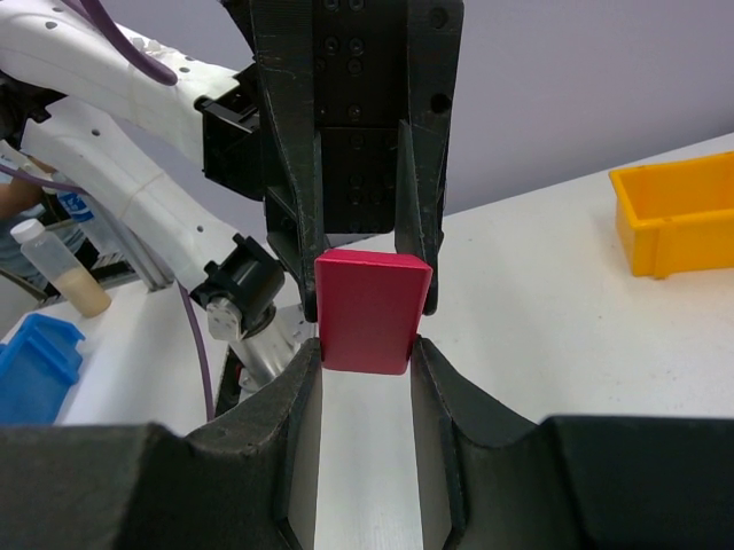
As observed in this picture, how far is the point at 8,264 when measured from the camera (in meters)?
1.162

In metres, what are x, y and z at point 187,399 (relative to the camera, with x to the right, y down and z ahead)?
(-0.220, 0.137, 0.524)

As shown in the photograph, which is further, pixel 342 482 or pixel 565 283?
pixel 565 283

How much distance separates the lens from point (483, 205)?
0.756m

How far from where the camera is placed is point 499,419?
78mm

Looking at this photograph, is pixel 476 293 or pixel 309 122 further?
pixel 476 293

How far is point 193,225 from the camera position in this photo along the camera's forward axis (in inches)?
15.95

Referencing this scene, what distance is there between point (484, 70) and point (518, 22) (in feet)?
0.233

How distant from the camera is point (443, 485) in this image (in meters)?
0.068

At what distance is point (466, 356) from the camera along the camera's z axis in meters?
0.486

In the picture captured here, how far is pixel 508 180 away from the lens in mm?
730

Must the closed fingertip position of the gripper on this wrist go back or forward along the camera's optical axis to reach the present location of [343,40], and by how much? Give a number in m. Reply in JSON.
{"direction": "forward", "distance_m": 0.019}

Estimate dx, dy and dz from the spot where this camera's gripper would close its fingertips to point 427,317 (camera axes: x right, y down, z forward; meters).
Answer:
(0.063, 0.025, 0.398)

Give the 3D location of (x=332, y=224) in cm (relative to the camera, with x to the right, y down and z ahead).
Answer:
(-2.1, -2.7, 21.3)

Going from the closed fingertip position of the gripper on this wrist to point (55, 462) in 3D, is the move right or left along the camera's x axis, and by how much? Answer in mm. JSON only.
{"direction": "left", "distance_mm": 22}

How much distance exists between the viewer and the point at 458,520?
6.5 cm

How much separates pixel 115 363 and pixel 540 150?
2.292ft

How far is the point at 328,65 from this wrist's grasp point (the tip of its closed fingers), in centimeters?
10.5

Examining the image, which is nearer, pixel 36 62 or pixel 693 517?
pixel 693 517

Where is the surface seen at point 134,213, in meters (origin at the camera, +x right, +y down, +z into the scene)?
(-0.209, -0.059, 0.387)

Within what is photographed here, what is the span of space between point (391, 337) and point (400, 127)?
3.48 inches

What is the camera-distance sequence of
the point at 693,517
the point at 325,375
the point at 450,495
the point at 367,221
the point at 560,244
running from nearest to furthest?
the point at 693,517 → the point at 450,495 → the point at 325,375 → the point at 367,221 → the point at 560,244

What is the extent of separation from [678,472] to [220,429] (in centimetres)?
6.4

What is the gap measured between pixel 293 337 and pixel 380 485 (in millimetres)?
207

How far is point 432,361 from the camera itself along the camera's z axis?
0.379ft

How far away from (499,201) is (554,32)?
0.793ft

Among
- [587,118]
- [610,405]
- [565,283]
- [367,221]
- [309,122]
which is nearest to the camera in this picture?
[309,122]
